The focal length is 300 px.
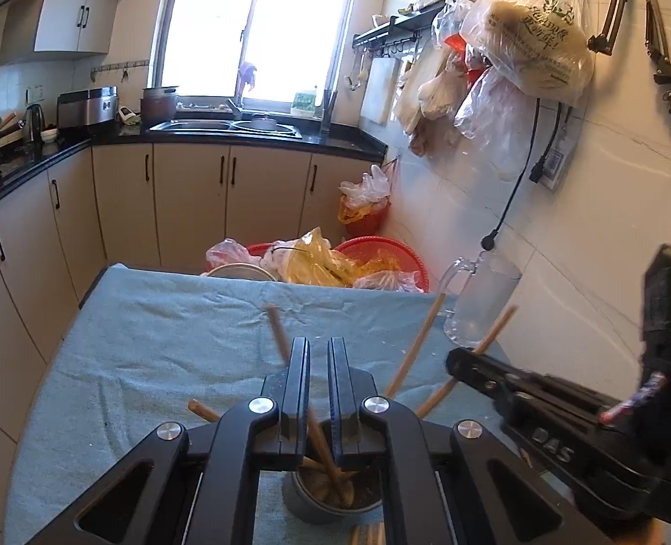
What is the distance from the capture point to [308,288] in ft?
1.669

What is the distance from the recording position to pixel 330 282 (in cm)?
80.0

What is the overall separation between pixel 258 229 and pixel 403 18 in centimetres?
117.6

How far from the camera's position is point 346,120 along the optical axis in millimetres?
1663

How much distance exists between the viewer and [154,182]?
3.856 feet

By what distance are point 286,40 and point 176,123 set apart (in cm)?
83.6

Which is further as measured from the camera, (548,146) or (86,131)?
(86,131)

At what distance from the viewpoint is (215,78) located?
146.7 cm

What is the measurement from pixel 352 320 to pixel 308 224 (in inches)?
41.74

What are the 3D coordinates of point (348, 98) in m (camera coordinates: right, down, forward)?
(0.087, -1.033, 1.576)

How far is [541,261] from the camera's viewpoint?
519 millimetres

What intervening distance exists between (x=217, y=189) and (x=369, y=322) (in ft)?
3.603

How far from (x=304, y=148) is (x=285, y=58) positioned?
80.9cm

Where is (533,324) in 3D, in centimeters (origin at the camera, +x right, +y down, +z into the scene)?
(41.9, 10.9, 52.6)

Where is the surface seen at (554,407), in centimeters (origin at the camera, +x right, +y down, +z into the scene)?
(9.1, 5.5, 9.0)

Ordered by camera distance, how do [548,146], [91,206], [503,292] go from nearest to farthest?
1. [503,292]
2. [548,146]
3. [91,206]

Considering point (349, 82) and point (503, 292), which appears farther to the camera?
point (349, 82)

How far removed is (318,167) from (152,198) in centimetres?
82.0

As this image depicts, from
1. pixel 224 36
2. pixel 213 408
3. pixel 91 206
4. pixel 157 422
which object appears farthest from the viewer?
pixel 224 36

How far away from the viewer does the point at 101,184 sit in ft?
3.597

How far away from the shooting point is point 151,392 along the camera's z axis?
0.906ft

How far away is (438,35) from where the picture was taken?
593 millimetres

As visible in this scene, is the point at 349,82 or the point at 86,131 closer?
the point at 86,131
